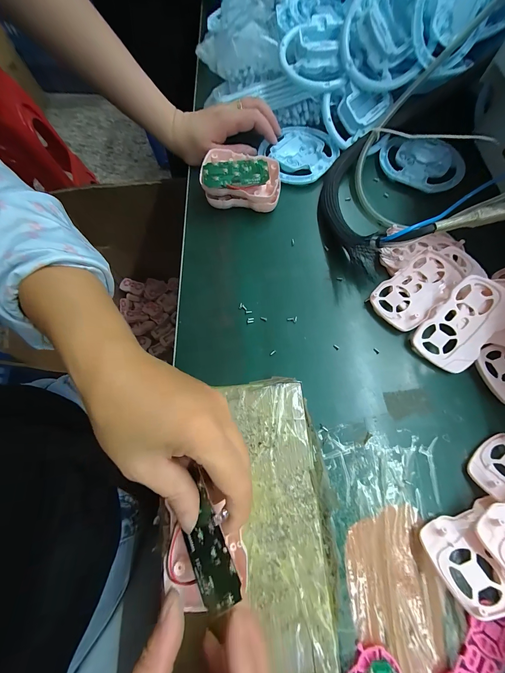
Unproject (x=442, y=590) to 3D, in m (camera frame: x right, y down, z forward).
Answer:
(0.145, 0.194, 0.198)

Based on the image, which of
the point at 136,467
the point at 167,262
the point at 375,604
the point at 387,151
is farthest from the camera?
the point at 167,262

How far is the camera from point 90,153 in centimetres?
133.3

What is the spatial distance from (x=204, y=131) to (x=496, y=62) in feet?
1.051

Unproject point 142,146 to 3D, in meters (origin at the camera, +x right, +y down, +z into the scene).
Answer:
(-0.610, -1.053, 1.437)

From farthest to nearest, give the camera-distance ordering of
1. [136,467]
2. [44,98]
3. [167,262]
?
[44,98]
[167,262]
[136,467]

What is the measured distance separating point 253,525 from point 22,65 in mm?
2049

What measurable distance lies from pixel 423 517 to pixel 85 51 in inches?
21.19

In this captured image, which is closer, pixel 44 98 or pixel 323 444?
pixel 323 444

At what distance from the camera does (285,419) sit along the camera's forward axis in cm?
21.9

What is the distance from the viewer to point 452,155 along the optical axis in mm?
339

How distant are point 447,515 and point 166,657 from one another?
0.720 ft

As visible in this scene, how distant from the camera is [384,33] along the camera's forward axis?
292 millimetres

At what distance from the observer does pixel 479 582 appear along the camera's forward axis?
0.181 meters

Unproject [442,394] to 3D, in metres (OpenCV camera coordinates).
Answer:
(0.180, 0.055, 0.246)

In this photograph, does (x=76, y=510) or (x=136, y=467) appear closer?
(x=136, y=467)

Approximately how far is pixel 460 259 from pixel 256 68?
43.7 cm

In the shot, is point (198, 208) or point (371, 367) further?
point (198, 208)

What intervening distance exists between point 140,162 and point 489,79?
1.468 meters

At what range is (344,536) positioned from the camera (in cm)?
21.1

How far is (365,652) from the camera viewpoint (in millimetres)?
186

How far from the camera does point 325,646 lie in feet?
0.565

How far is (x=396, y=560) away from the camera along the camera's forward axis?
0.205m
